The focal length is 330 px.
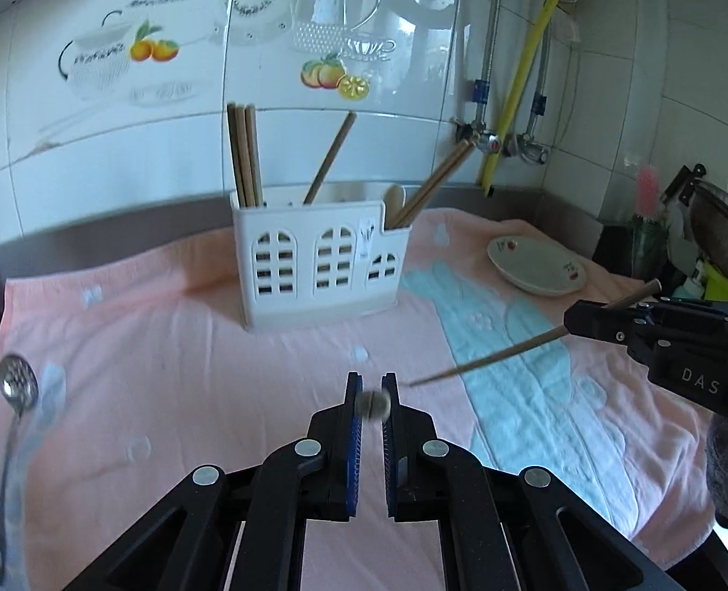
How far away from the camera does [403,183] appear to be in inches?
19.42

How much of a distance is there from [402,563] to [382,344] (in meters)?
0.23

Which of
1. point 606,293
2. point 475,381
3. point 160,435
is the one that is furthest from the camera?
point 606,293

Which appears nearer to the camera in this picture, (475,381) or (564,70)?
(475,381)

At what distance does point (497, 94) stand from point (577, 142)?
0.21 metres

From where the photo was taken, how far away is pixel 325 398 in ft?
0.95

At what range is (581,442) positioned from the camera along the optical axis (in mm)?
254

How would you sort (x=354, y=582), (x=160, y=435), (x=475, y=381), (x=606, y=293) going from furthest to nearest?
(x=606, y=293) → (x=475, y=381) → (x=160, y=435) → (x=354, y=582)

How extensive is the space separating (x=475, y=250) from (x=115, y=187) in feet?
1.86

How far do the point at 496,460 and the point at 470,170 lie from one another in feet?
1.58

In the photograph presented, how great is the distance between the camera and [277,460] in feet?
0.23

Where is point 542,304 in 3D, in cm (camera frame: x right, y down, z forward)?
(27.0, 1.3, 45.1)

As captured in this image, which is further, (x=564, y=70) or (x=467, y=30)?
(x=564, y=70)

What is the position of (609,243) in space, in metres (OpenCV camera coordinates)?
(0.493, -0.108, 0.526)

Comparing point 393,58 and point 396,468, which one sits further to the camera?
point 393,58

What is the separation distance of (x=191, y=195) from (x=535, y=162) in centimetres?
56.2

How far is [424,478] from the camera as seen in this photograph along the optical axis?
2.75 inches

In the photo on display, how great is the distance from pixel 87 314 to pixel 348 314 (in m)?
0.34

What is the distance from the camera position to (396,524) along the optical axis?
0.20m

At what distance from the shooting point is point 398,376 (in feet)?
1.05

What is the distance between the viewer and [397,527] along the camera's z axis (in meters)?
0.19

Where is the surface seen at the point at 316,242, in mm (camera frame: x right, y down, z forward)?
(-46, -51, 315)

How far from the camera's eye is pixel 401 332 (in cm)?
37.5
